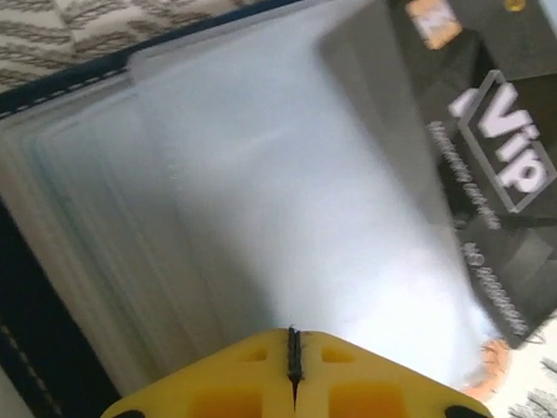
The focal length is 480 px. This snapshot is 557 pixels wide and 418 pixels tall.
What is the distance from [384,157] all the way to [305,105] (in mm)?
20

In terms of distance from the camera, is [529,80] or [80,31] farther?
[529,80]

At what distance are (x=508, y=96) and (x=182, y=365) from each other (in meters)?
0.089

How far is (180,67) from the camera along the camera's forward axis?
3.34 inches

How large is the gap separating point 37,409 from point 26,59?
63 millimetres

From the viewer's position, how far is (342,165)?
97 mm

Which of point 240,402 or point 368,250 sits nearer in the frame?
point 240,402

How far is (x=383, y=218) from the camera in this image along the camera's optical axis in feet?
0.334

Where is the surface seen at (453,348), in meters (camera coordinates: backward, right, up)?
(-0.116, 0.042, -0.033)

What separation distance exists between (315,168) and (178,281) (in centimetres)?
3.4

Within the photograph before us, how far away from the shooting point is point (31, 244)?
0.082 meters

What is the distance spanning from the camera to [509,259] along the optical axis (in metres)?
0.112

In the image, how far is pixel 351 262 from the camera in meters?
0.101

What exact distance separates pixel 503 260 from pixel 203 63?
0.080 m

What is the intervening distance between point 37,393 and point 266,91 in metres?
0.069

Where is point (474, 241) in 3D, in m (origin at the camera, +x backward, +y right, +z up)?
(-0.108, 0.044, -0.007)

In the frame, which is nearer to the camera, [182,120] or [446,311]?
[182,120]

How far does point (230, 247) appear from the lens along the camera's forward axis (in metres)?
0.092

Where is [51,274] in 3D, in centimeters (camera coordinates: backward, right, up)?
(-8.4, -3.9, -1.1)

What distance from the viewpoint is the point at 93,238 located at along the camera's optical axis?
3.33 inches

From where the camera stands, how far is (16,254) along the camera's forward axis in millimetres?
82

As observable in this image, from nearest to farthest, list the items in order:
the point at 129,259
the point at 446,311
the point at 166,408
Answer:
1. the point at 166,408
2. the point at 129,259
3. the point at 446,311

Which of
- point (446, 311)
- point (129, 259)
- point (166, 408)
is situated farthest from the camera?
point (446, 311)
